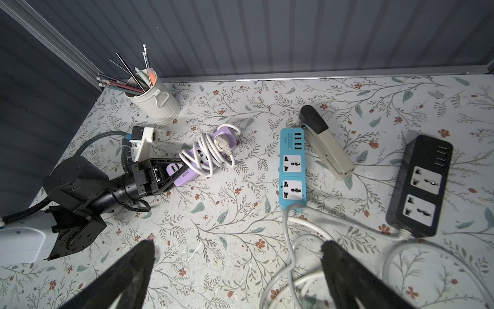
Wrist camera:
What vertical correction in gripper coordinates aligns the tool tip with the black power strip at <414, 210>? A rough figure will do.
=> down by 11 centimeters
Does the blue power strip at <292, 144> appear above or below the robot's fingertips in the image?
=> above
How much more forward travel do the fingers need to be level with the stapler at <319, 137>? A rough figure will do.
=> approximately 25 centimeters
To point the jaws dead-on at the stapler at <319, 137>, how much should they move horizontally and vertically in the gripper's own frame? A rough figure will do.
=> right by 15 centimeters, down by 4 centimeters
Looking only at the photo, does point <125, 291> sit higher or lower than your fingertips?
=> lower
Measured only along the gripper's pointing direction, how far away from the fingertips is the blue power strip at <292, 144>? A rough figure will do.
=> approximately 27 centimeters
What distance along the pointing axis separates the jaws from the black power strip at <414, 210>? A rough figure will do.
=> approximately 14 centimeters
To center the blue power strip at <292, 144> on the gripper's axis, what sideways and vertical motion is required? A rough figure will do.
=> right by 11 centimeters, down by 6 centimeters
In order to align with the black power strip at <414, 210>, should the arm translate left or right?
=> right
